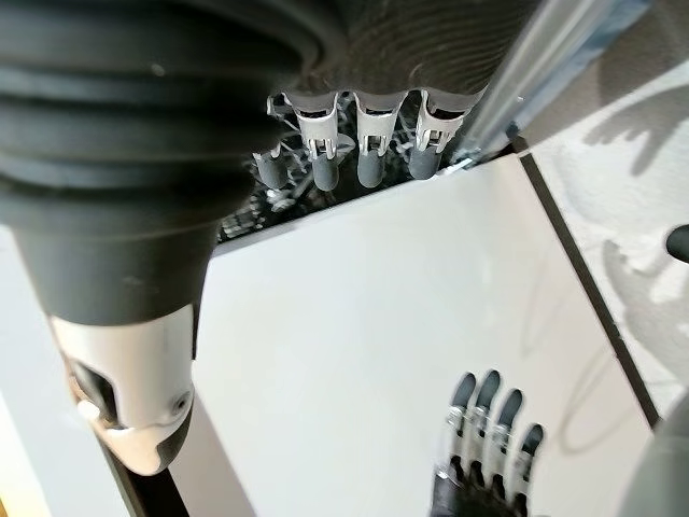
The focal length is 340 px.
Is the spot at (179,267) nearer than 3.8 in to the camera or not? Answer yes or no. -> yes
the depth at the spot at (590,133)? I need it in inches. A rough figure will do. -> 21 in from the camera.
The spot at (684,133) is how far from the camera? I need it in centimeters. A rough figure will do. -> It's roughly 45 cm from the lens.
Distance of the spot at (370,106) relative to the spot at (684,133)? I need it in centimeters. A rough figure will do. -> My estimate is 58 cm.
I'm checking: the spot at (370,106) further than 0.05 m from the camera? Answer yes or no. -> yes
